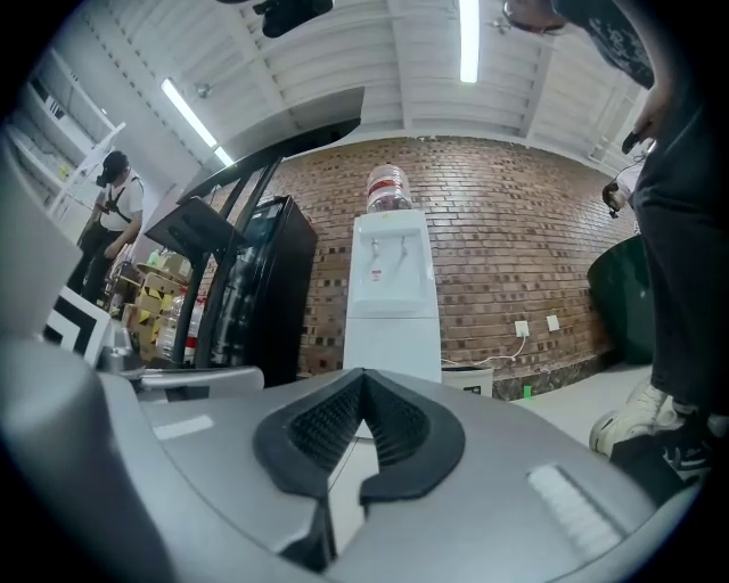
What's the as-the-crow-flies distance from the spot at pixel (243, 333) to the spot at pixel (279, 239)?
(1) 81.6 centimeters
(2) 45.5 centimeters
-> (2)
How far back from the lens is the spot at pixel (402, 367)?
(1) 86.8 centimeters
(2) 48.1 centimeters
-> (2)
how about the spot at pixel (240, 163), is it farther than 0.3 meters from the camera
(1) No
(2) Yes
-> (2)
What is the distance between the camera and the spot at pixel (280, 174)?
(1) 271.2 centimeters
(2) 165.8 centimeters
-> (2)
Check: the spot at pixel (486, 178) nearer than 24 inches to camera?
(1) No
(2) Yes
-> (1)
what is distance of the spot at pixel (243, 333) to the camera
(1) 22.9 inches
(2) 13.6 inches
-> (1)
